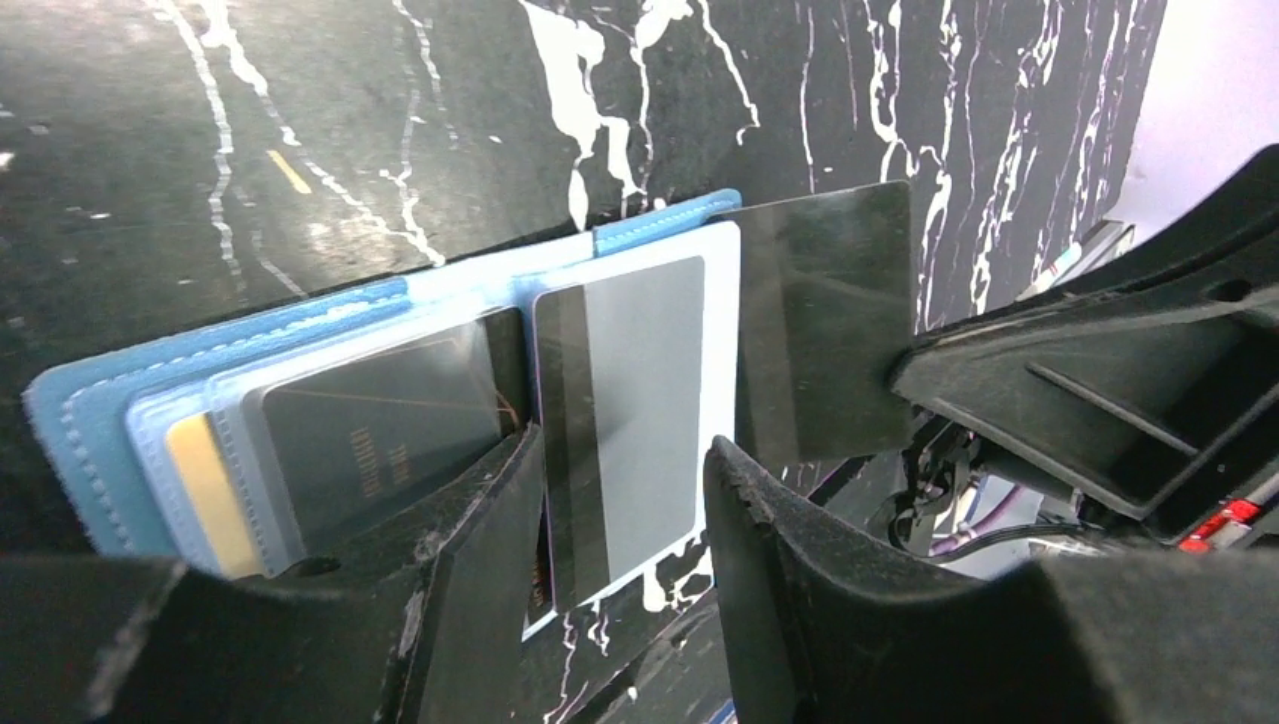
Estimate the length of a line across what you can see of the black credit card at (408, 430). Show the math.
Physical size ≈ 5.3 cm
Endpoints: (283, 473), (527, 390)
Size in the image = √((527 − 283)² + (473 − 390)²) = 258 px
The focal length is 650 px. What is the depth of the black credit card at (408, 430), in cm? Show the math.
Distance from the camera = focal length × physical size ÷ size in the image = 650 × 5.3 ÷ 258 = 13.4 cm
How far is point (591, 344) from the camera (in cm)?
15.2
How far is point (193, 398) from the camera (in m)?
0.10
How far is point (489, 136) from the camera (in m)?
0.13
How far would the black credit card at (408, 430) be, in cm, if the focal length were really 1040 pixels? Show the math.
Distance from the camera = focal length × physical size ÷ size in the image = 1040 × 5.3 ÷ 258 = 21.4 cm
